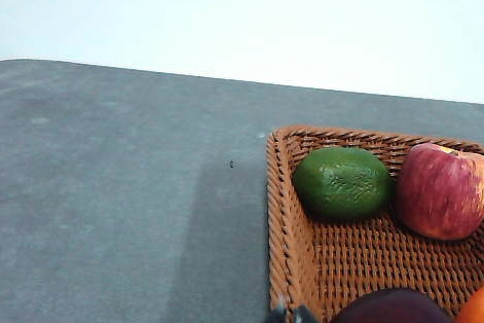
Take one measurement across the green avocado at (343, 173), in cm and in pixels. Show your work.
Real span ≈ 5.8 cm
Endpoints: (343, 147), (343, 221)
Span in pixels = 221 - 147 = 74 px
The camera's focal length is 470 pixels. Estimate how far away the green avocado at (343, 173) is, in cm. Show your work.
Depth = focal length * real span / span in pixels = 470 * 5.8 / 74 = 36.8 cm
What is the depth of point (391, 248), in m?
0.36
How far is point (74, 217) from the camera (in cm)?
36.4
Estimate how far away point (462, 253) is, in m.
0.36
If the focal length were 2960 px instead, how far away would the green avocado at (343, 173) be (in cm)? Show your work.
Depth = focal length * real span / span in pixels = 2960 * 5.8 / 74 = 232.0 cm
